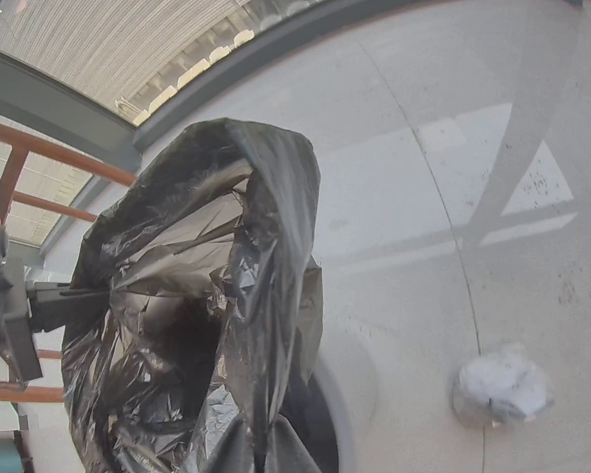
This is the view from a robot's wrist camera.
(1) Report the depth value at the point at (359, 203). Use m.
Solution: Roughly 0.389 m
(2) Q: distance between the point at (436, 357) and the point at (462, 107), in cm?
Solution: Roughly 38.2 cm
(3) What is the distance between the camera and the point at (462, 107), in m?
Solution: Roughly 0.362 m
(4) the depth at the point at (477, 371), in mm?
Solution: Roughly 232 mm
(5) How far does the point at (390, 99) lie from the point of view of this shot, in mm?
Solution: Roughly 420 mm
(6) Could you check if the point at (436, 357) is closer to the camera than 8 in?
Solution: Nope
